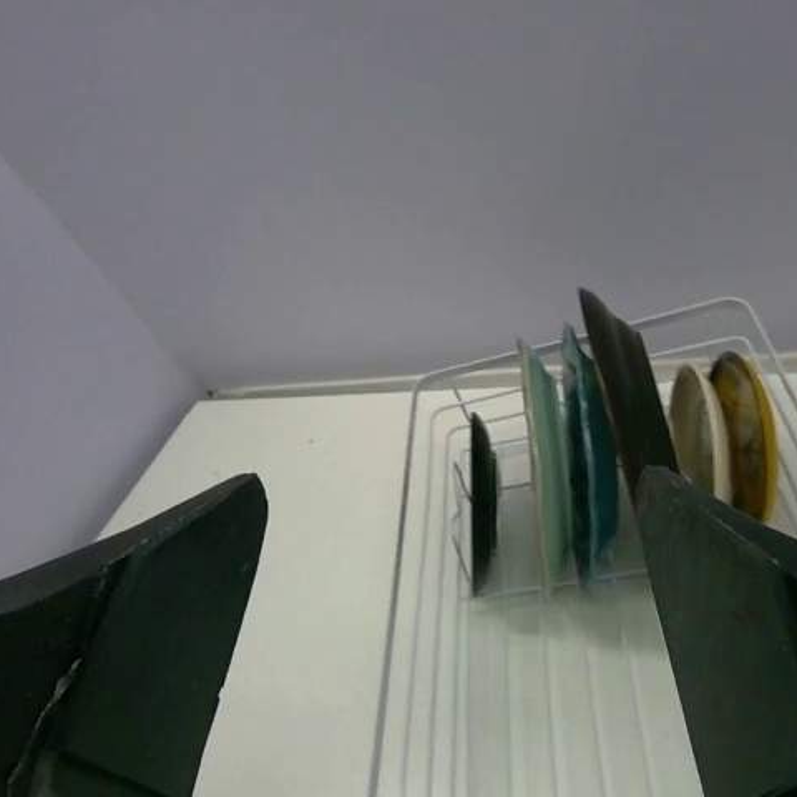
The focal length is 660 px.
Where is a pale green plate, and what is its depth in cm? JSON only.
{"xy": [538, 382], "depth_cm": 43.7}
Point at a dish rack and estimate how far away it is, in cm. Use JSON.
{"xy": [520, 689], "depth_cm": 49.4}
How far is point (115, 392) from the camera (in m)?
0.861
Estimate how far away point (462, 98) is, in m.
0.553
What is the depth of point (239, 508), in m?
0.133
